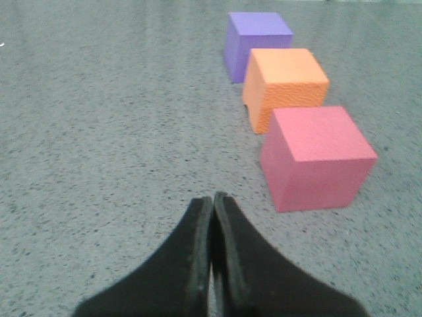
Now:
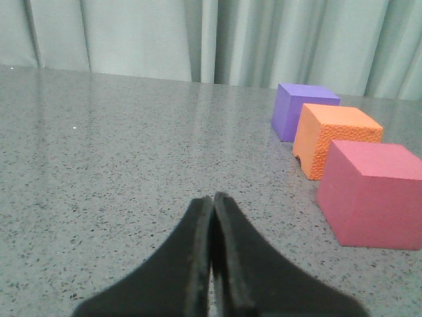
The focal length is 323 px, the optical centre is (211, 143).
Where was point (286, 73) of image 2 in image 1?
out of view
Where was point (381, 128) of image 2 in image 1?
[327, 82]
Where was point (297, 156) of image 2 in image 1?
[245, 105]
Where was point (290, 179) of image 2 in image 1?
[237, 136]
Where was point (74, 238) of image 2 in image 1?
[19, 242]
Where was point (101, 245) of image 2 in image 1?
[47, 247]
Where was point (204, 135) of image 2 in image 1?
[150, 83]
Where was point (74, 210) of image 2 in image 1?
[15, 208]
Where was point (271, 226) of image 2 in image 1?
hidden
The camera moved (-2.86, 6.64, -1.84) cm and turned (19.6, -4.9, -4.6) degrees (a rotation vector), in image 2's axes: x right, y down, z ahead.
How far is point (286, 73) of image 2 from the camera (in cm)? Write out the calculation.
Match in image 1: out of view, so can't triangulate
Depth by eye ≈ 63.8 cm
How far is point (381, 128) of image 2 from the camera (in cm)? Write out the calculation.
Match in image 1: (327, 82)
Lens distortion: small
With the camera's turn undone = (327, 82) rotated by (-19.6, 4.9, 4.6) degrees = (360, 204)
Parallax in y = 204 - 128 = 76 px
Pixels from centre = 204 - 143 = 61 px
Depth = (focal length · move down - pixels from centre · move ahead) / parallax = (323 · 6.64 - 61 · (-1.84)) / 76 = (2144.72 - (-112.24)) / 76 = 2256.96 / 76 = 29.7 cm
